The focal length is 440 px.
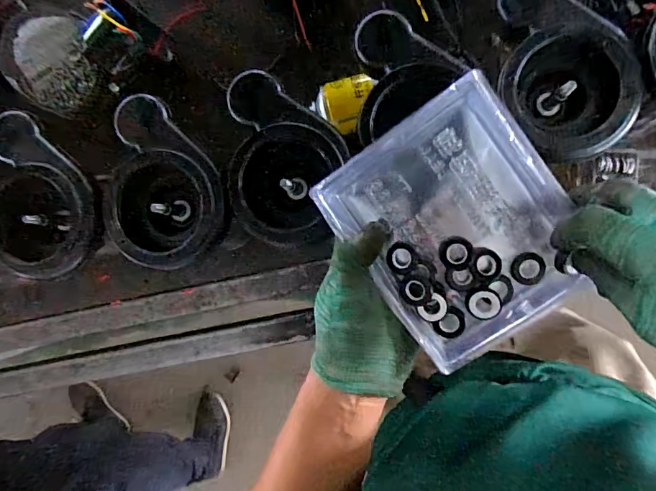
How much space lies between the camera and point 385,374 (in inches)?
13.04

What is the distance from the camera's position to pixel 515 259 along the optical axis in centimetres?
34.0

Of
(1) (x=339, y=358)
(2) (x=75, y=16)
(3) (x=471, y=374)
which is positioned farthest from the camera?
(2) (x=75, y=16)

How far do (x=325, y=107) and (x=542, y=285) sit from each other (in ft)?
1.049

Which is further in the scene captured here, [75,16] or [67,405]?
[67,405]

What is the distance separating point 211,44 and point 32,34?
0.230 m

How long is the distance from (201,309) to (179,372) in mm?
885

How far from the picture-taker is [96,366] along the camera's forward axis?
0.624 meters

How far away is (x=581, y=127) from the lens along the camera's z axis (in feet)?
1.328

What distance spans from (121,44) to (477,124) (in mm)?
465

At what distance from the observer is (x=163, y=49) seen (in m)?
0.592

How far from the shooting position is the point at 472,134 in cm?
33.4

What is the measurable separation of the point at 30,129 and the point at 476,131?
440 millimetres

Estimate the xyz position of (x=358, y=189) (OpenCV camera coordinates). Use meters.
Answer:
(0.025, -0.045, 0.354)

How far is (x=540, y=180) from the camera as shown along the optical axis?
12.94 inches

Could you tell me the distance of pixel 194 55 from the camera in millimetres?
620

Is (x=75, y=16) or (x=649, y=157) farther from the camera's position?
(x=75, y=16)

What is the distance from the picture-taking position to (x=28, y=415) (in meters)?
1.231

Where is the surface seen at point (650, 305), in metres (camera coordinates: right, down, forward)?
(0.178, 0.033, 0.242)

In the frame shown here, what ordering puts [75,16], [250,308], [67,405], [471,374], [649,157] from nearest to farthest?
[471,374] < [649,157] < [75,16] < [250,308] < [67,405]

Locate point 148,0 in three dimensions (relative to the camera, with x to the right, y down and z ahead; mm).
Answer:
(-231, -316, 569)

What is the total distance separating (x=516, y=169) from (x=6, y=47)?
26.24 inches

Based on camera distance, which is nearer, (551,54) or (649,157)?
(551,54)
